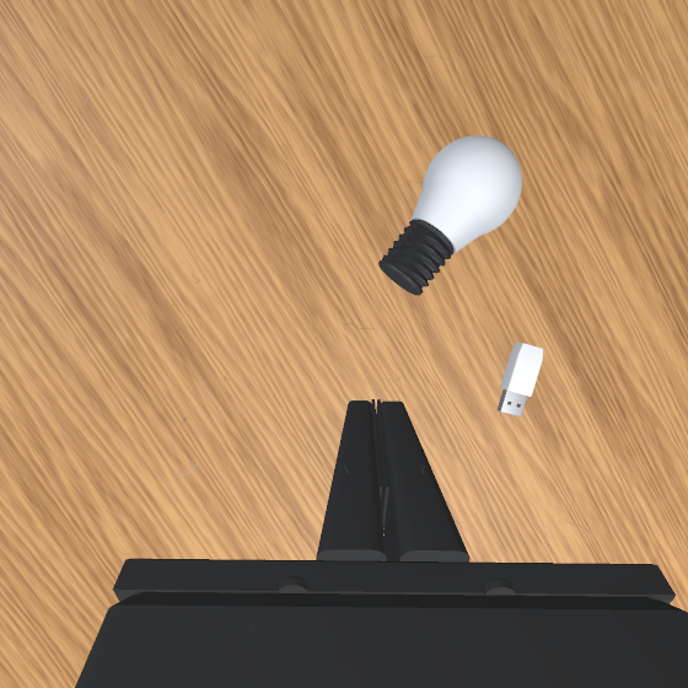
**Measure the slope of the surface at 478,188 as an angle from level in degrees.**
around 19 deg

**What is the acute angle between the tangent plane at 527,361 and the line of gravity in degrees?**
around 89 deg

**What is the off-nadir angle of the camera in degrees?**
around 7 deg

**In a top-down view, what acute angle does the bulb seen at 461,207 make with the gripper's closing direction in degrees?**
around 53 deg

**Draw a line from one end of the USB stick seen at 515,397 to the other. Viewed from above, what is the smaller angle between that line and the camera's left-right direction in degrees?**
around 75 deg

